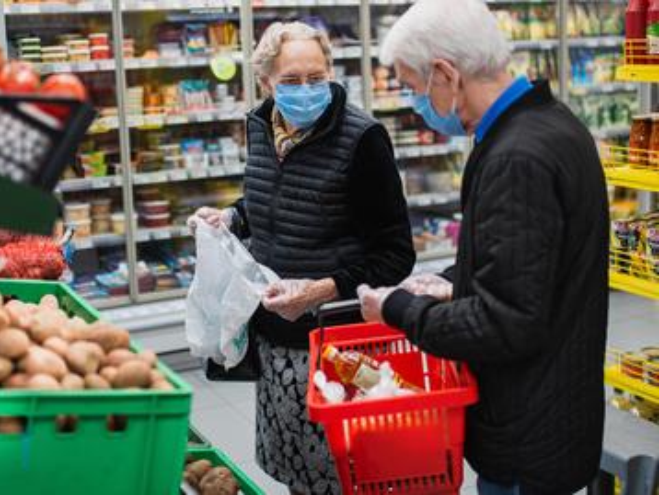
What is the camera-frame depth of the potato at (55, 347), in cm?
162.6
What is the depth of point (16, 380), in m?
1.522
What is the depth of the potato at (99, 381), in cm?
154.5
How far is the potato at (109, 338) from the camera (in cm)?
170.1
